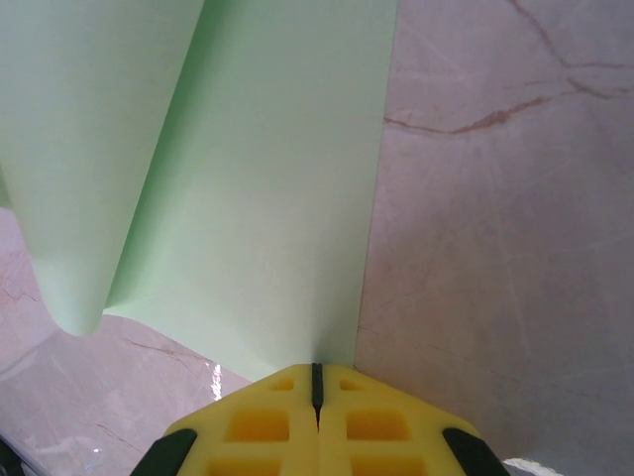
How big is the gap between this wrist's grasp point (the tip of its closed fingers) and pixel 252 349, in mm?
22

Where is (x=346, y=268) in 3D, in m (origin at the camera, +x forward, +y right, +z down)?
(0.079, 0.007, 0.006)

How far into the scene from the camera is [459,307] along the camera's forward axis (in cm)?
6.9

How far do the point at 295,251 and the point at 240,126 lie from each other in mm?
29

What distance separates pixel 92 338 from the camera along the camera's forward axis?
15.6 cm

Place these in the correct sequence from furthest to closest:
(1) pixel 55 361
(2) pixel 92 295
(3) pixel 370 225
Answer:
(1) pixel 55 361
(2) pixel 92 295
(3) pixel 370 225

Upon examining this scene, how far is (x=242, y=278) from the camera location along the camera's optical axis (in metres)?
0.097

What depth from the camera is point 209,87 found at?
3.25 inches

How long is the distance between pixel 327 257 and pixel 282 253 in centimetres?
1.2

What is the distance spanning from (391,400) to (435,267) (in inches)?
1.03

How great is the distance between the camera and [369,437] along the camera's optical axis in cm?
7.2

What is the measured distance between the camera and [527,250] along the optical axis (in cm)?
6.0

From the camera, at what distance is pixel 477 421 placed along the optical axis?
0.075 metres

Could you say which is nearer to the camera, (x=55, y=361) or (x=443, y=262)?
(x=443, y=262)

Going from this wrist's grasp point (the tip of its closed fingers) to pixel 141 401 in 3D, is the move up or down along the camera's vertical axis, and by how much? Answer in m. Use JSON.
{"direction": "down", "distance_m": 0.028}

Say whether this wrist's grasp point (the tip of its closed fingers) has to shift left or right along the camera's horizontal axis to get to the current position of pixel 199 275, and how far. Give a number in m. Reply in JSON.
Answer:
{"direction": "left", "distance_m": 0.032}

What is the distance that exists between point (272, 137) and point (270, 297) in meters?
0.038

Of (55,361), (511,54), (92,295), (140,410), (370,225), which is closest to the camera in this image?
(511,54)

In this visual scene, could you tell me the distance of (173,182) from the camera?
97mm

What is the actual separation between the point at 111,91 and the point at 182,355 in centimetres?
8.0

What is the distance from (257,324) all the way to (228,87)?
5.7 centimetres

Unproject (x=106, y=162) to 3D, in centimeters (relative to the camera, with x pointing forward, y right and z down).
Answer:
(9.4, -5.0, -1.9)

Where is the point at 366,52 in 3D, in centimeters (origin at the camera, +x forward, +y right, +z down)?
(6.3, 0.9, -3.0)

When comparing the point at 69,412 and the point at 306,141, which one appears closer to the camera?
the point at 306,141

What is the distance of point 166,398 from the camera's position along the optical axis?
5.48 inches

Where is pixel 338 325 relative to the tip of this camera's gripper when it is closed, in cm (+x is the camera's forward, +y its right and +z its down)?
(-0.7, 0.4, -1.6)
